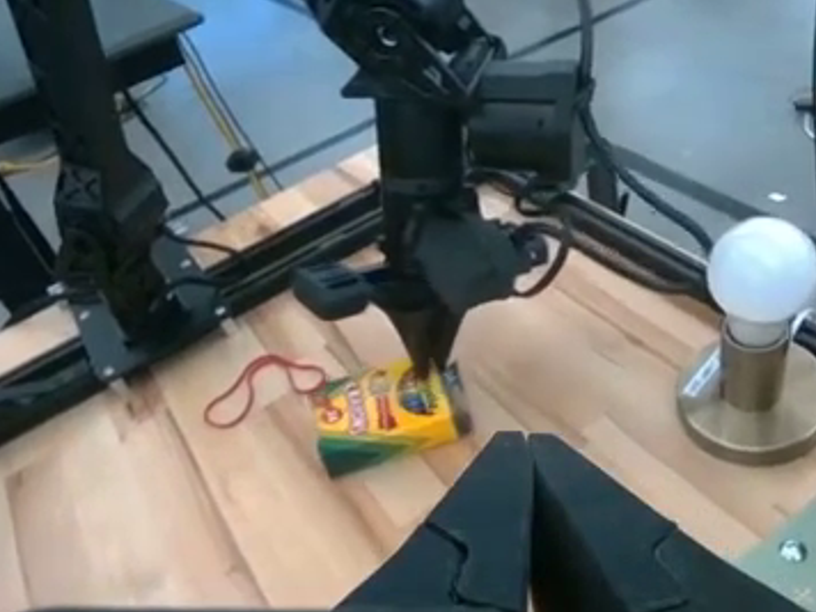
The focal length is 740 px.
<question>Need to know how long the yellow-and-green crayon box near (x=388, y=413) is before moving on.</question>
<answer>~10.7 cm</answer>
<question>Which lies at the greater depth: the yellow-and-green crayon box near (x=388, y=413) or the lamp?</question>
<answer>the yellow-and-green crayon box</answer>
